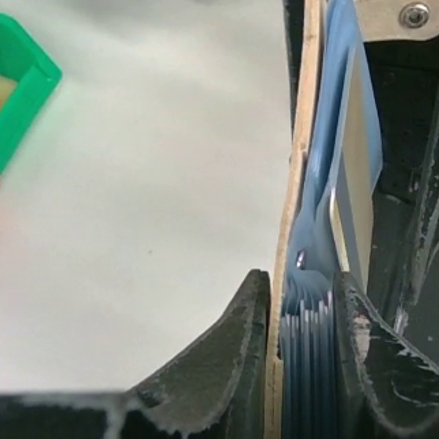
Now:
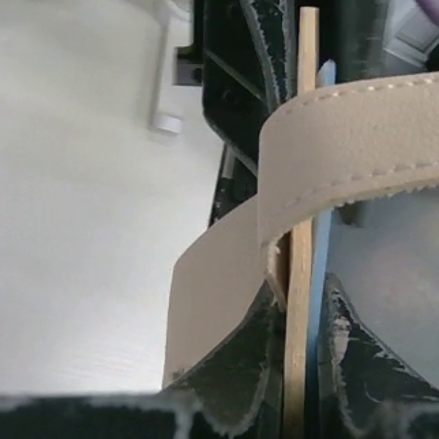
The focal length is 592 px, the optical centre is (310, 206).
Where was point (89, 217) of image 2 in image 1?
[245, 201]
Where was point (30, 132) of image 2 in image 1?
[199, 123]
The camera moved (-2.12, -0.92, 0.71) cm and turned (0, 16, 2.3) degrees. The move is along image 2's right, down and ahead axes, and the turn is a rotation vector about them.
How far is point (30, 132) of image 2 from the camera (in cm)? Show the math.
Match in image 1: (199, 123)
Lens distortion: small
Without the rotation = (199, 123) rotated by (0, -16, -2.3) degrees = (10, 123)
Shift in x = 10 - 30 = -20 px
Pixels from centre = 10 - 310 = -300 px
Depth = (focal length · move right - pixels from centre · move ahead) / shift = (592 · (-2.12) - (-300) · 0.71) / (-20) = (-1255.04 - (-213)) / (-20) = -1042.04 / (-20) = 52.1 cm
